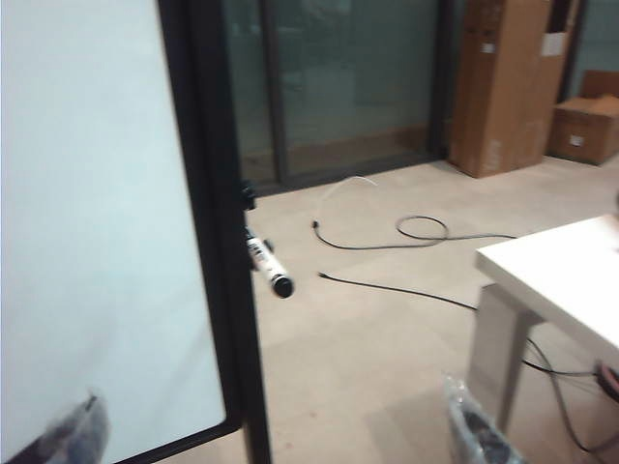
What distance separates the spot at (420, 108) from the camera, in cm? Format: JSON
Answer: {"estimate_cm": 269.1}
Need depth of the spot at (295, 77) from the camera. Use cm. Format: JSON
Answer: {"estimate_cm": 229.7}
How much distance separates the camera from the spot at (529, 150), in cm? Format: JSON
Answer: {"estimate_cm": 268.0}
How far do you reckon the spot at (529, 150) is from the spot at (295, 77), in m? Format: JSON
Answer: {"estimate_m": 1.487}
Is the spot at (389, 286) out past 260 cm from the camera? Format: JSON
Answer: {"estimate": false}
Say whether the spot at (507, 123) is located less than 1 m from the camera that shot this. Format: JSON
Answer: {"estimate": false}
